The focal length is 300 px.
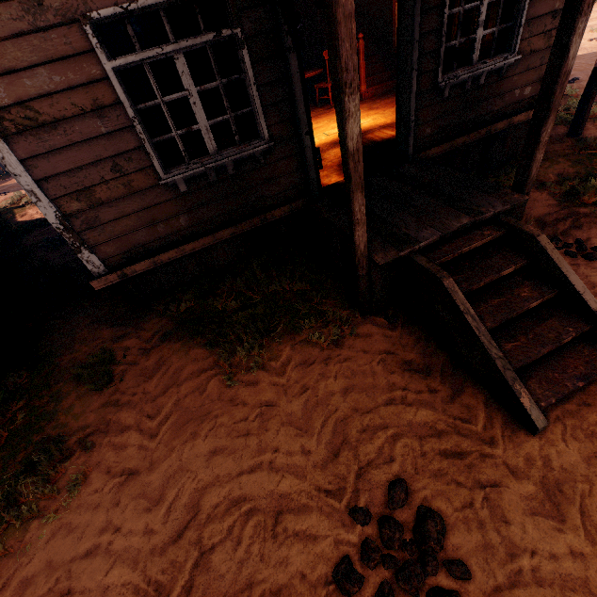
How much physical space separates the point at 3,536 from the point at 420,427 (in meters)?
3.81

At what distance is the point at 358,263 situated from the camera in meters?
3.15

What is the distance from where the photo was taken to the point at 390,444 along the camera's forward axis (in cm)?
273

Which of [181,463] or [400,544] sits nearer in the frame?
[400,544]

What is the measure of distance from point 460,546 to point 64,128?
5.09 meters

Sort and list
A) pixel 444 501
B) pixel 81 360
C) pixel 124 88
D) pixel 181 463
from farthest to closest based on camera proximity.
1. pixel 81 360
2. pixel 124 88
3. pixel 181 463
4. pixel 444 501

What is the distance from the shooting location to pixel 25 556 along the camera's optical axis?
2.46 metres

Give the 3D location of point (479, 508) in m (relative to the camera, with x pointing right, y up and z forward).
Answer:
(1.40, -1.61, 2.33)

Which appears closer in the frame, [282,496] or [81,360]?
[282,496]

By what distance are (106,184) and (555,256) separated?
192 inches

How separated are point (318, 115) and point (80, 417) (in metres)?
8.13

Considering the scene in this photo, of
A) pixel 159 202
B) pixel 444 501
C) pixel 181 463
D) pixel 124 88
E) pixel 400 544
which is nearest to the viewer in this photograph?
pixel 400 544

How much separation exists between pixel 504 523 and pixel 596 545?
539 mm

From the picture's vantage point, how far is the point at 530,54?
4615mm

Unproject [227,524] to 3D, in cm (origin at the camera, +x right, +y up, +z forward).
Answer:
(-57, -181, 243)

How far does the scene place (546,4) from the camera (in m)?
4.25

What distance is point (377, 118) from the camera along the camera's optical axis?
663cm

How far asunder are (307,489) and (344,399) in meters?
0.86

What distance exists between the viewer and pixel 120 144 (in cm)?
329

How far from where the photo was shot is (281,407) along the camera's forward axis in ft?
9.85

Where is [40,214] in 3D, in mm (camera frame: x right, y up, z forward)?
(-7662, 2510, 8939)

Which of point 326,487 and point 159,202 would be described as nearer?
point 326,487

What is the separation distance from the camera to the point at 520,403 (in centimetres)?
259
